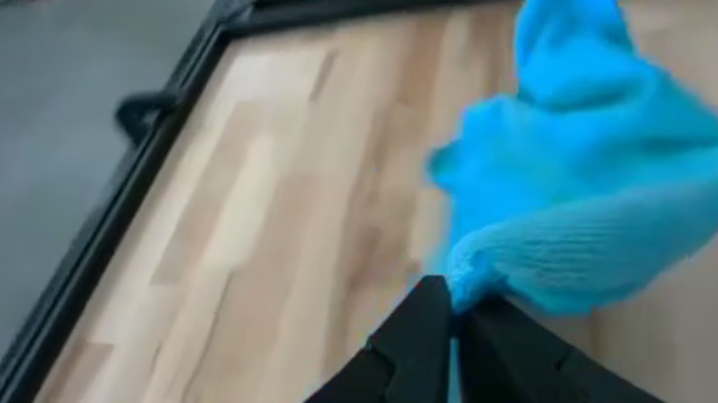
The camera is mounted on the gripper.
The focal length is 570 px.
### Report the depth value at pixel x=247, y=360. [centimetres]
39.9

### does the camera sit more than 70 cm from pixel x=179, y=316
No

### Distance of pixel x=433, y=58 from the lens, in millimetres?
551

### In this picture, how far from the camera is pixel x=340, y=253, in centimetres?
43.2

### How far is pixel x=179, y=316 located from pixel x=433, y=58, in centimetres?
32.7

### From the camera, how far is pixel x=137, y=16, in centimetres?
290.8

